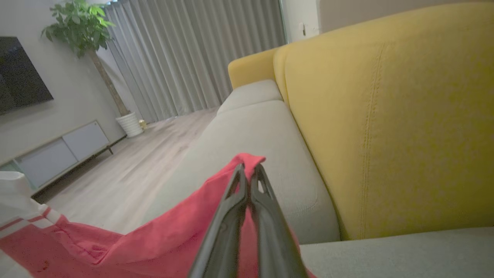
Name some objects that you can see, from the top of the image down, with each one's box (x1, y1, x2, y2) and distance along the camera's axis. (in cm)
- gray curtain: [106, 0, 285, 122]; 336.1 cm
- potted green plant: [41, 0, 142, 137]; 256.3 cm
- yellow and gray sofa: [147, 3, 494, 277]; 31.1 cm
- white tv cabinet: [10, 120, 113, 194]; 178.2 cm

